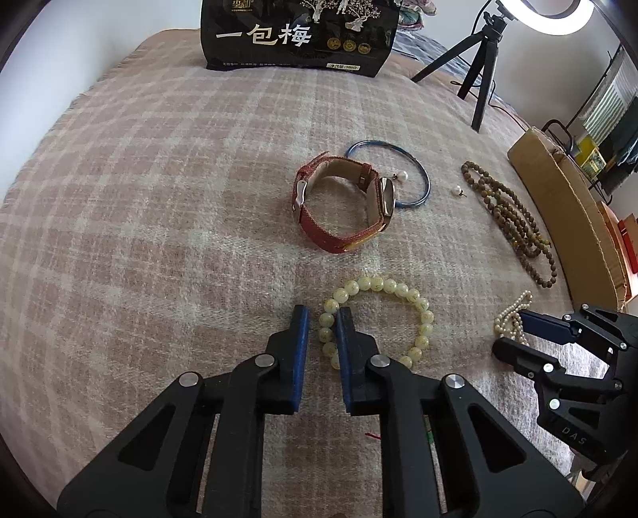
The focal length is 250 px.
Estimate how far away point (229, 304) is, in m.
0.112
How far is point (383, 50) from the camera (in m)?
0.231
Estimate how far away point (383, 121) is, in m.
0.210
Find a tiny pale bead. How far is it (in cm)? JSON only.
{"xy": [326, 319], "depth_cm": 11.6}
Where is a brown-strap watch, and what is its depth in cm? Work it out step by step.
Location: (379, 189)
Edges: (292, 192), (389, 219)
Span in the image = √((389 - 292)² + (219 - 192)²) = 101 px
Real span ≈ 5.4 cm
Distance = focal length · real span / span in the image = 250 · 5.4 / 101 = 13.4 cm
